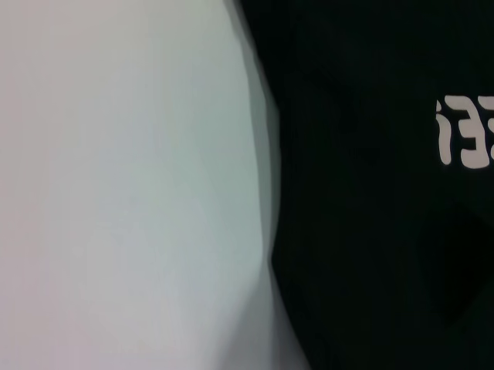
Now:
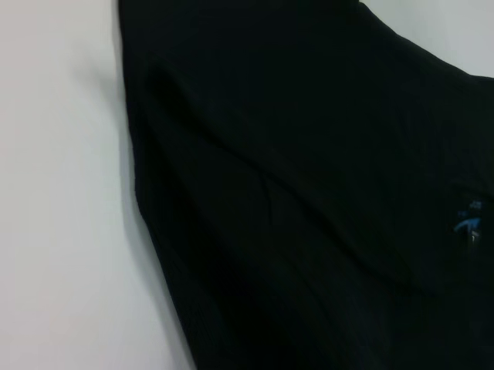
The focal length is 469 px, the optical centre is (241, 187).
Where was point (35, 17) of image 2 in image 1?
out of view
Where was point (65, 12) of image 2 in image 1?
out of view
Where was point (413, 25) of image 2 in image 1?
out of view
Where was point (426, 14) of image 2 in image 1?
out of view
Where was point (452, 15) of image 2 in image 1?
out of view
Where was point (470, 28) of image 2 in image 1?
out of view
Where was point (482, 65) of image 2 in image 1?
out of view
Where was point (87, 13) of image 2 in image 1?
out of view
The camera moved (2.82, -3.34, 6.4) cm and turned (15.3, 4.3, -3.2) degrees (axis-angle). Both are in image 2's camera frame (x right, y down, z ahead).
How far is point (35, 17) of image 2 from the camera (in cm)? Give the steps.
In image 1: out of view, so can't triangulate
Depth ≈ 22.6 cm
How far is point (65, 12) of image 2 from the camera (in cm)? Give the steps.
In image 1: out of view, so can't triangulate
Depth ≈ 23.8 cm
